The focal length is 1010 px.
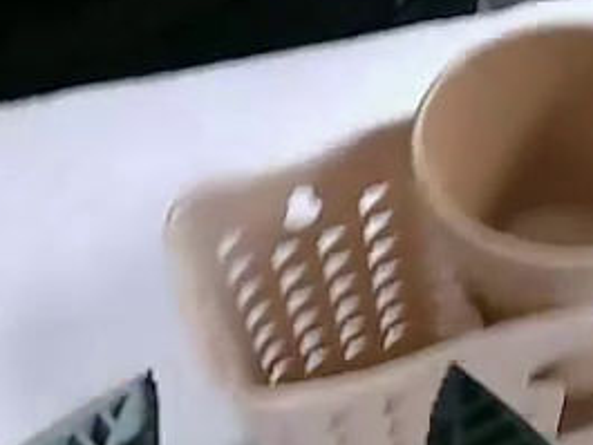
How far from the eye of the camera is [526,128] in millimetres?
305

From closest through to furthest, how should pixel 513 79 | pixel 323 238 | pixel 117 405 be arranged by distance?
pixel 117 405
pixel 513 79
pixel 323 238

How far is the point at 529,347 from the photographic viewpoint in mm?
272

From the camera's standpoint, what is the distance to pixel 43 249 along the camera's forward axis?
468mm

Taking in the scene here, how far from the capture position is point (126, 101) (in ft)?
1.694

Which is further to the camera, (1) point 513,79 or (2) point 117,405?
(1) point 513,79

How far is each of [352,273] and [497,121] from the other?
77 millimetres

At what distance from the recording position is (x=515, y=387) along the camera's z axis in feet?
0.956

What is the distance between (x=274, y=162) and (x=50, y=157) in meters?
0.114

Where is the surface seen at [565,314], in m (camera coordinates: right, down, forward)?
(0.068, 0.023, 0.263)

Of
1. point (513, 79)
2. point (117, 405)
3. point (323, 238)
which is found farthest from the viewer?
point (323, 238)

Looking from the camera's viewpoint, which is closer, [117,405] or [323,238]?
[117,405]

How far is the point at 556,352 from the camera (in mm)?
277

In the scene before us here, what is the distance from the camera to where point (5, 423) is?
420 millimetres

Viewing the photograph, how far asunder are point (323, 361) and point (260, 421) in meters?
0.093

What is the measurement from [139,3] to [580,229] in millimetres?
528

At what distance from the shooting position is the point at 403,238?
0.327 m

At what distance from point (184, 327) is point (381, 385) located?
0.595 ft

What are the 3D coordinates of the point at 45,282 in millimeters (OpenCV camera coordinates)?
(-115, 28, 458)

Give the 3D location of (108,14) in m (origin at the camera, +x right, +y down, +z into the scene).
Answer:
(-0.148, -0.164, 0.785)

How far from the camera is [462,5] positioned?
0.886 m

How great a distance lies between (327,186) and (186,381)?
0.149m
